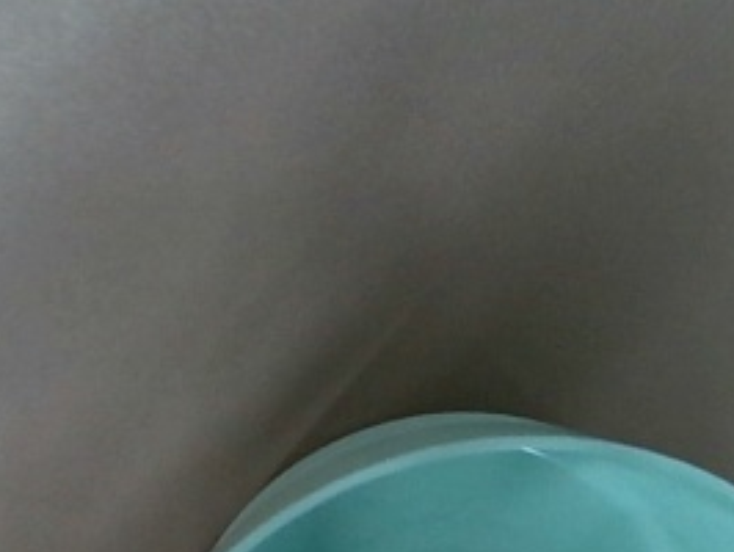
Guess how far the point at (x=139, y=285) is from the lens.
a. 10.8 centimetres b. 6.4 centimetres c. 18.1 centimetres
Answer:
c.
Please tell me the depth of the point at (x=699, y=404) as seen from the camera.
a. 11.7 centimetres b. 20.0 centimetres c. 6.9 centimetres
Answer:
b.
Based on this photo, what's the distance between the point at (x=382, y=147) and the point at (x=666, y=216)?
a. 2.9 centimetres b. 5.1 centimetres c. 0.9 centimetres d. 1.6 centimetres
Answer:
b.
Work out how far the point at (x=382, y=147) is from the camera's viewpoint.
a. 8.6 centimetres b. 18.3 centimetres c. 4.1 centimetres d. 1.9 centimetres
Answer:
b.
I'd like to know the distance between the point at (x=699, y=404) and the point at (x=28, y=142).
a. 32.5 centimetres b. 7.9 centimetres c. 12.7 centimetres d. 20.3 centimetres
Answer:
c.
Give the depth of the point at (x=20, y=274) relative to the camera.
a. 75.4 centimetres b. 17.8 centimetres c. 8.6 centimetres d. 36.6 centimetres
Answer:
b.
